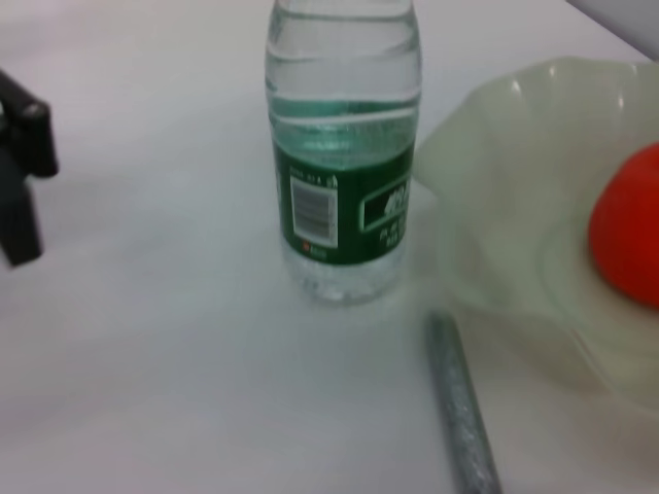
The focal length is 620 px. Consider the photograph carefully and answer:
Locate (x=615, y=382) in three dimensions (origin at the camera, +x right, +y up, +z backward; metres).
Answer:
(0.116, -0.056, -0.261)

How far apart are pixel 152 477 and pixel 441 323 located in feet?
0.446

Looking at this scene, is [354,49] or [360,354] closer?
[354,49]

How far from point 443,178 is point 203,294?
12.4 centimetres

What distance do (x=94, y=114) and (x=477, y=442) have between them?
0.309m

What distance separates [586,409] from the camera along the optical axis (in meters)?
0.254

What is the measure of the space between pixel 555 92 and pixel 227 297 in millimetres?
201

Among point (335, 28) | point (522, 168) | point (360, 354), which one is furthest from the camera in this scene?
point (522, 168)

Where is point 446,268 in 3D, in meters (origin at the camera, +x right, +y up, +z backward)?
(0.052, -0.009, -0.293)

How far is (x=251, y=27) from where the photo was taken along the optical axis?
19.18 inches

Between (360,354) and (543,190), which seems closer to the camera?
(360,354)

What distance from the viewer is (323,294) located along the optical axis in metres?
0.290

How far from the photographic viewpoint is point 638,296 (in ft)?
0.916

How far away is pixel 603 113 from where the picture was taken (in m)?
0.334

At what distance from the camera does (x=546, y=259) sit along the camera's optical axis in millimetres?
309

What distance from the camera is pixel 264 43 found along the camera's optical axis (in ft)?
1.538

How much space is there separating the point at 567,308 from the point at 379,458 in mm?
115

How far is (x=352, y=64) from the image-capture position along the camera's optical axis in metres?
0.213

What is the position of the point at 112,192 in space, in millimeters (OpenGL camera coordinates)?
(-125, 31, -349)

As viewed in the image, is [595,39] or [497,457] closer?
[497,457]

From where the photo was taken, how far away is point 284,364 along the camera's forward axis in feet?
0.881

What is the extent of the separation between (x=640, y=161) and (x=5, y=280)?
0.995 ft

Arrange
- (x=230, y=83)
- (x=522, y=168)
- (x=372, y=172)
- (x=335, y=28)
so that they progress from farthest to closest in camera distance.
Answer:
(x=230, y=83), (x=522, y=168), (x=372, y=172), (x=335, y=28)
